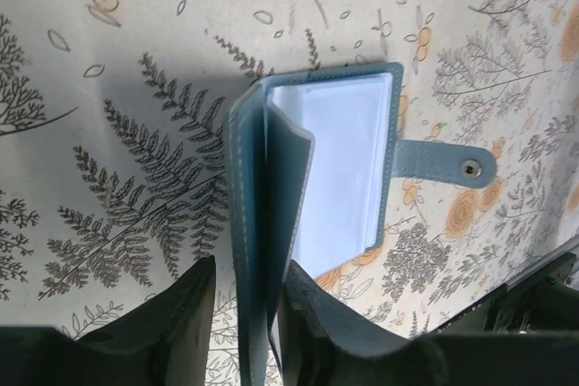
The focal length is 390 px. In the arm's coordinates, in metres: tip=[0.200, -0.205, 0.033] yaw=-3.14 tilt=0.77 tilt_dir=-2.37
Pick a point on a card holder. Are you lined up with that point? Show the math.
Card holder: at (325, 111)
Going straight down, the gripper lands at: (214, 244)
Error right in the image ≈ 0.047 m
Error up in the image ≈ 0.055 m
Image right, in the arm's axes = (cos(yaw), sin(yaw)) = (cos(-3.14), sin(-3.14)) = (-1.000, -0.002)
Image up, in the arm's axes = (-sin(yaw), cos(yaw)) = (0.002, -1.000)
Move = error right × image right + error up × image up = 0.047 × (-1.000, -0.002) + 0.055 × (0.002, -1.000) = (-0.047, -0.055) m
New position = tip + move = (0.200, -0.205) + (-0.047, -0.055) = (0.153, -0.260) m
Distance to move = √((-0.047)² + (-0.055)²) = 0.072 m
Lined up (within 0.02 m)? 0.072 ≥ 0.02, so no
